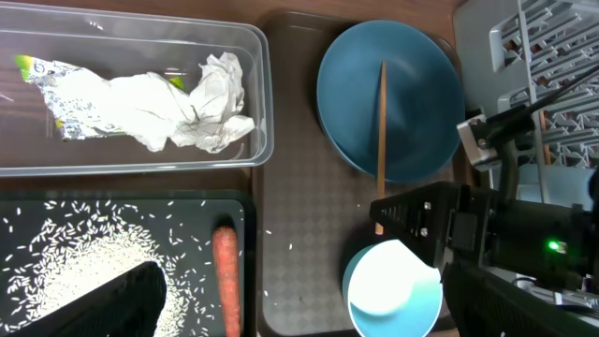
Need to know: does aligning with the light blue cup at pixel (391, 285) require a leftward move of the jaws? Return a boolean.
False
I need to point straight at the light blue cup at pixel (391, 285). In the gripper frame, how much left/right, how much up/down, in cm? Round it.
Right: 12 cm, then down: 23 cm
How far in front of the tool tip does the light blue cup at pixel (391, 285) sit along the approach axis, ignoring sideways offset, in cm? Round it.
22 cm
